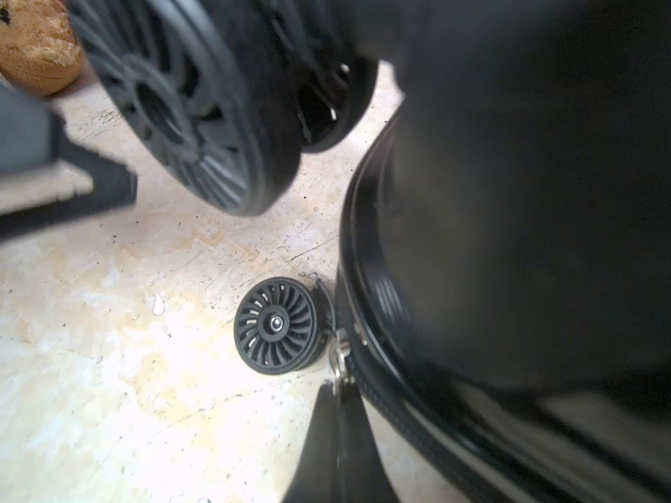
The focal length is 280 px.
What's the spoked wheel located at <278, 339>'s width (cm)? Best guess: 5.1 cm.
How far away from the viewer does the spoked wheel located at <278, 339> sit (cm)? Approximately 16.1 cm.
